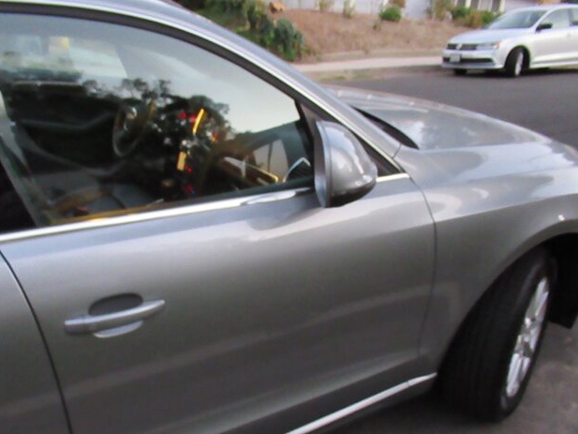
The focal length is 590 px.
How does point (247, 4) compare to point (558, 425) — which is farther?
point (247, 4)

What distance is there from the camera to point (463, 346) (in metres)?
2.34

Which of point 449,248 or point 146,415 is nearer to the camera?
point 146,415

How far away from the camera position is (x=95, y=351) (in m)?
1.46

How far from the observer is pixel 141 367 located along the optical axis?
1.56 m

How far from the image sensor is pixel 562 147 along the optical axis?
276cm

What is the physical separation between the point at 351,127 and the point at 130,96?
2.38ft

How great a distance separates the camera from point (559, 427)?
2.58m

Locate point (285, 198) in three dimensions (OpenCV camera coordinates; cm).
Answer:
(-1, -6, 182)

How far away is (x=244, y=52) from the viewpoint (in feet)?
5.88

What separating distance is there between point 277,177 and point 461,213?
0.69 meters

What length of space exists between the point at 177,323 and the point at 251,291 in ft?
0.78

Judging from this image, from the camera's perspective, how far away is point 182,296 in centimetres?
157

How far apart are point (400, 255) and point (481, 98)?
930 centimetres

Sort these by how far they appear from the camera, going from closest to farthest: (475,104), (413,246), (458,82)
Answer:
(413,246), (475,104), (458,82)

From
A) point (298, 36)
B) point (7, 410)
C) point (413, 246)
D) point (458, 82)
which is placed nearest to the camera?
point (7, 410)

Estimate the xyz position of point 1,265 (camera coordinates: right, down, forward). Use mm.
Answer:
(-674, 114, 1369)

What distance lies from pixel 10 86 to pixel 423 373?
1748mm

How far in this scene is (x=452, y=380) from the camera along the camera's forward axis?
2425mm

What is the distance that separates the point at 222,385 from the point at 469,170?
1.23 metres

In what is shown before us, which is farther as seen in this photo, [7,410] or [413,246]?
[413,246]

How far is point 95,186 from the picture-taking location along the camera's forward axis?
5.65ft

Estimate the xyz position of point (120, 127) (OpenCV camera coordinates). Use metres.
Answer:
(-0.54, -0.28, 1.90)
